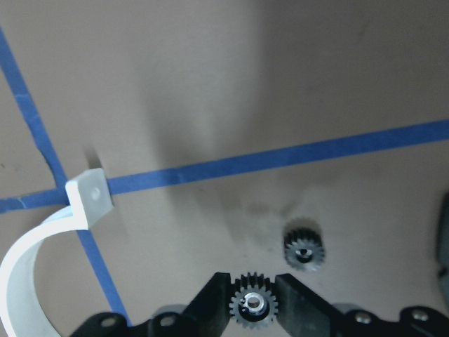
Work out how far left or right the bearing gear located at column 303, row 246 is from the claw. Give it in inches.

Probably 1.2 inches to the right.

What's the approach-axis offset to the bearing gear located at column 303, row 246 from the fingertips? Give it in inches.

About 0.7 inches along the axis.

